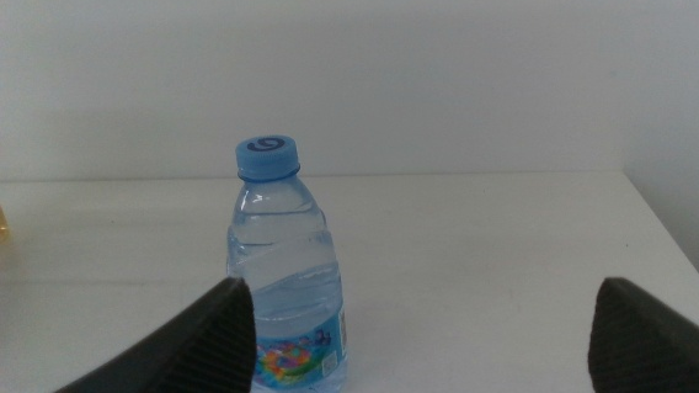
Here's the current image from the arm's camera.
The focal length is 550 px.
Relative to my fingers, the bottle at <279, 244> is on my left.
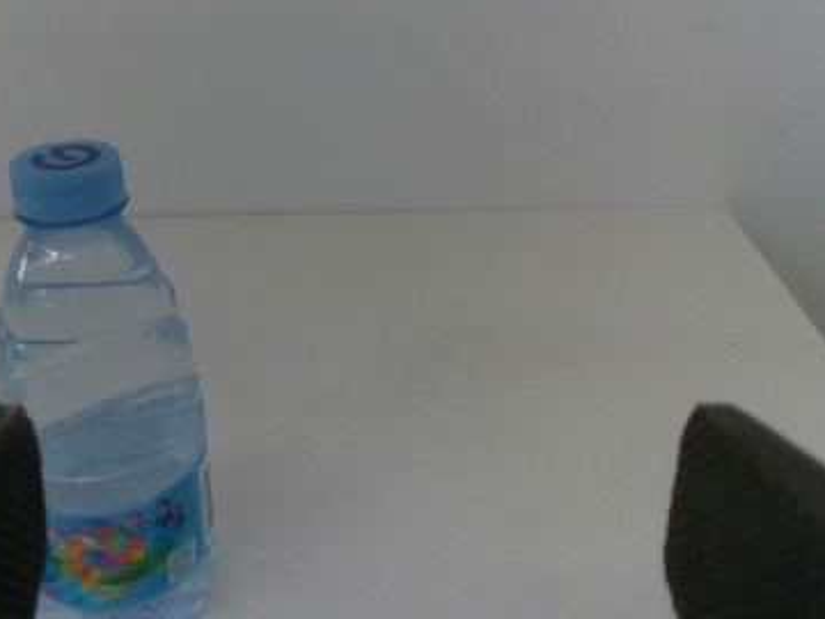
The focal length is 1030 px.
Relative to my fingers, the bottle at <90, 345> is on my left.
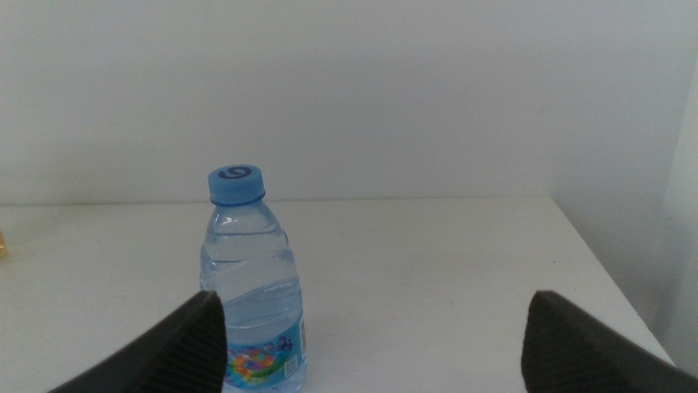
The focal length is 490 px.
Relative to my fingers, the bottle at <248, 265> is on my left.
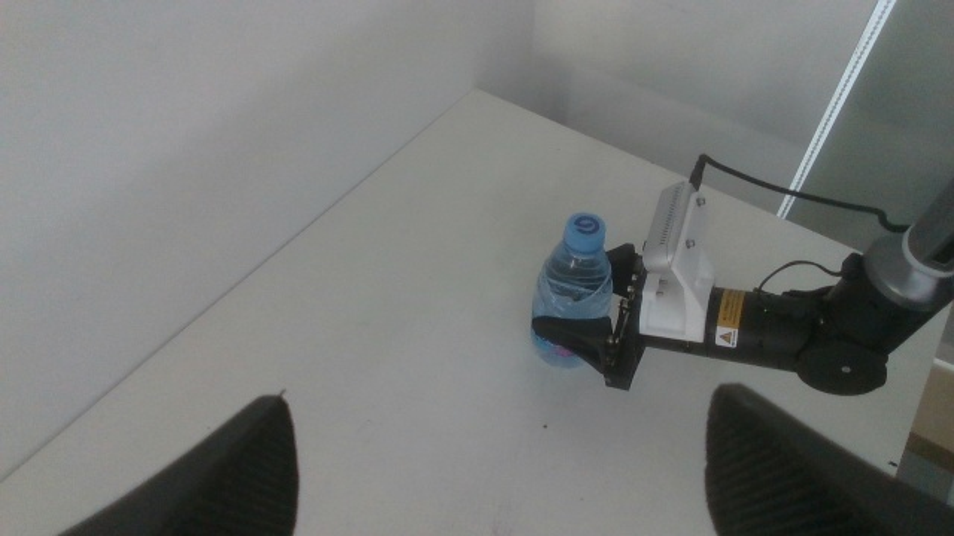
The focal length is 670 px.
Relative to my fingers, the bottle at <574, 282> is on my right.
